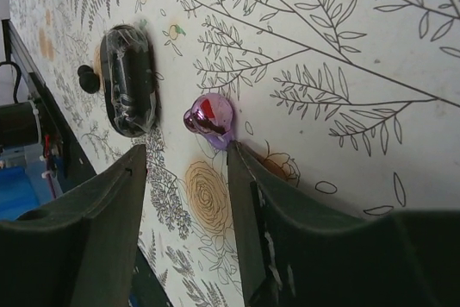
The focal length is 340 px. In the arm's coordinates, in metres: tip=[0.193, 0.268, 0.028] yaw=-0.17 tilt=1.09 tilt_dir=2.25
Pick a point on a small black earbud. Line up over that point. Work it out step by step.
Small black earbud: pixel (90, 82)
Going straight down, the gripper lands at: (211, 145)
Offset right in the image ≈ -0.159 m
Offset up in the image ≈ 0.008 m
Image right, in the arm's axes = (cos(yaw), sin(yaw)) = (cos(-0.17), sin(-0.17)) = (0.986, -0.169)
Image up, in the arm's axes = (-sin(yaw), cos(yaw)) = (0.169, 0.986)
Move = offset right · image right + offset up · image up = -0.159 · (0.986, -0.169) + 0.008 · (0.169, 0.986) = (-0.155, 0.035) m
Target = tip + move = (0.193, 0.268) + (-0.155, 0.035) = (0.038, 0.303) m
Distance to move = √((-0.155)² + 0.035²) = 0.159 m
Lined up already (within 0.02 m)? 0.159 ≥ 0.02, so no
